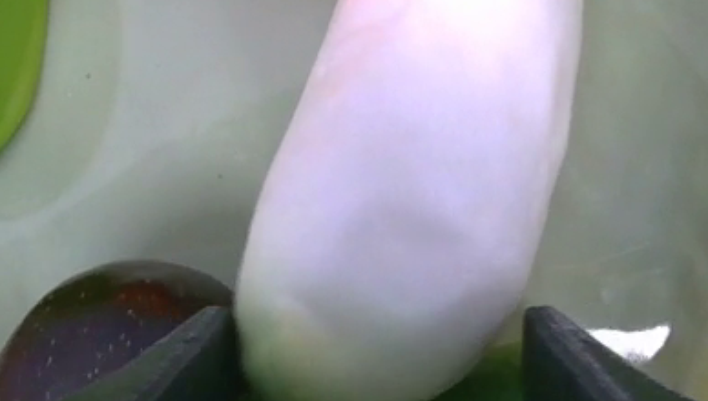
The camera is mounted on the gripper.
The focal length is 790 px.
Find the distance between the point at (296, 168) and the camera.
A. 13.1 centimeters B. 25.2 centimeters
A
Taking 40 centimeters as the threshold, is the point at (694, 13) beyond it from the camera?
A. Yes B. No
B
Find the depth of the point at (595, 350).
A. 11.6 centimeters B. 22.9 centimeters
A
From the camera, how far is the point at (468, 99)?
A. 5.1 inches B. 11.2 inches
A
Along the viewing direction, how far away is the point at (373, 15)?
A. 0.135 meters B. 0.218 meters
A
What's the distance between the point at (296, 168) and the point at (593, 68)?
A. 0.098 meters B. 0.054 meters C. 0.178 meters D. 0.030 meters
A
